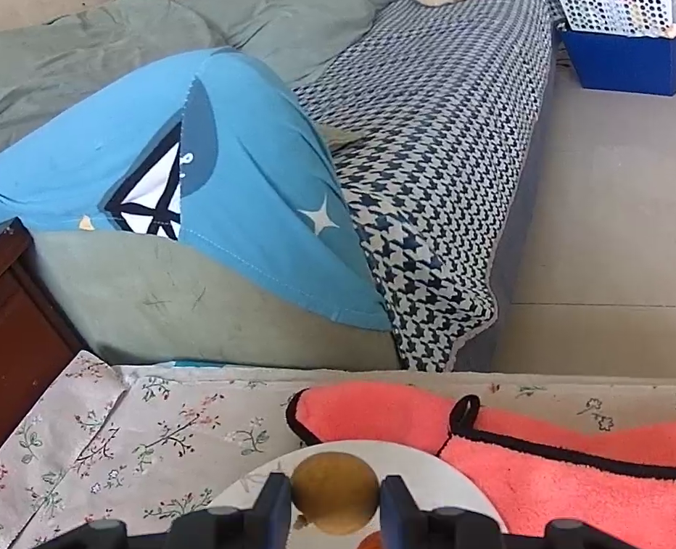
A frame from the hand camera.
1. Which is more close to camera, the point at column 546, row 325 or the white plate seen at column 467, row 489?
the white plate seen at column 467, row 489
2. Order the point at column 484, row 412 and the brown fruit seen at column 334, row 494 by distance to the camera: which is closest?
the brown fruit seen at column 334, row 494
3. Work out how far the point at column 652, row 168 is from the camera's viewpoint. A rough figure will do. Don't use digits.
one hundred four centimetres
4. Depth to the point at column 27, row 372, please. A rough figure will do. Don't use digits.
forty-five centimetres
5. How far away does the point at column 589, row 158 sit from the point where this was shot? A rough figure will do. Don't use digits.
one hundred sixteen centimetres
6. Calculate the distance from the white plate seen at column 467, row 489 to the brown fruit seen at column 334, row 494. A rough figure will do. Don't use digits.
thirteen centimetres
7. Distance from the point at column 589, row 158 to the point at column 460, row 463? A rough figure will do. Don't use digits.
one hundred twelve centimetres
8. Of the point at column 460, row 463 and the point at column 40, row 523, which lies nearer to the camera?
the point at column 460, row 463
